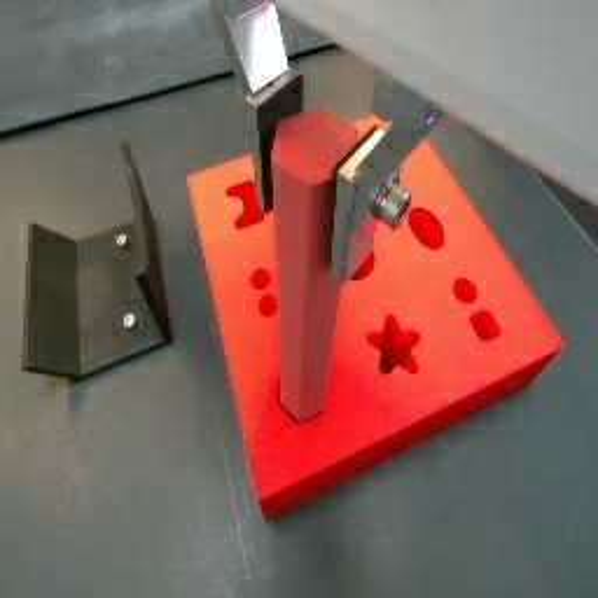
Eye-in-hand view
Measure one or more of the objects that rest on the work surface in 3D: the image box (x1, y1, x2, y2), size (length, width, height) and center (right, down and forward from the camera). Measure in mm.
black metal bracket: [21, 145, 173, 378]; [115, 107, 66]; [-173, -19, 305] mm

